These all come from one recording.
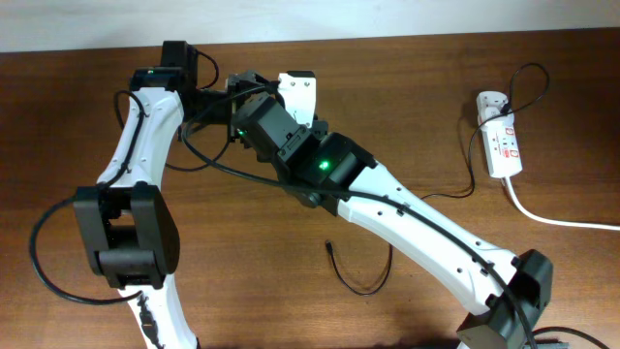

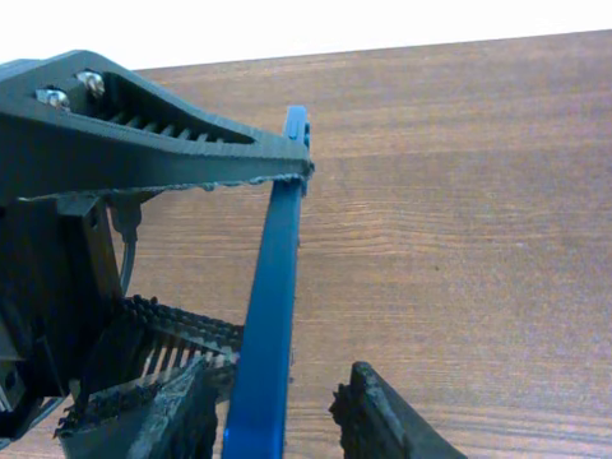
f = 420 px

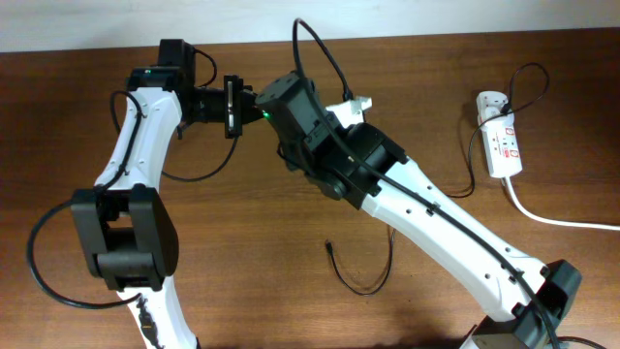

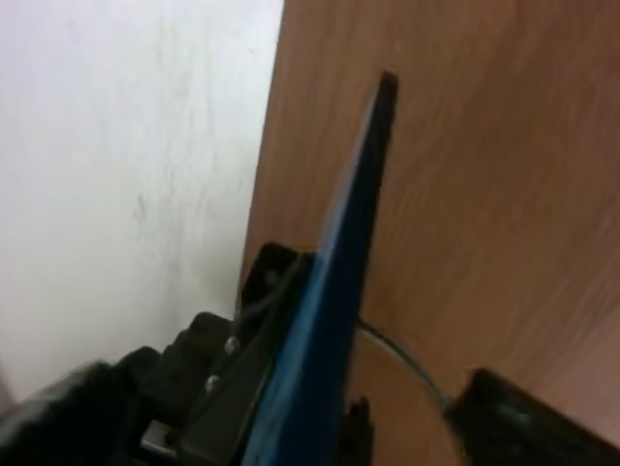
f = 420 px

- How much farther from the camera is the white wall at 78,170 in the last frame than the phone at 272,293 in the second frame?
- 34.0 cm.
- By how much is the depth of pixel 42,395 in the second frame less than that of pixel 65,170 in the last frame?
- 29.0 cm.
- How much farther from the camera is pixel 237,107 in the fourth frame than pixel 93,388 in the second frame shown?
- 38.3 cm.
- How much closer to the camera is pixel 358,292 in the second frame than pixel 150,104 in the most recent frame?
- 6.8 cm.
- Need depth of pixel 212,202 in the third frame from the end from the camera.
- 42.6 cm.
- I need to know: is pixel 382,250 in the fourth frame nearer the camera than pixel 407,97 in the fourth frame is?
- No.
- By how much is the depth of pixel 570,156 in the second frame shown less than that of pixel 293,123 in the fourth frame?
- 11.1 cm.
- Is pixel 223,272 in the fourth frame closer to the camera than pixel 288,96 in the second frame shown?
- No.
